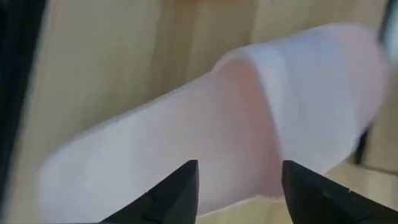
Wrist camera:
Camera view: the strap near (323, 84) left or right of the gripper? right
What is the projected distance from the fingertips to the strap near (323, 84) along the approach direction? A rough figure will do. 8 centimetres
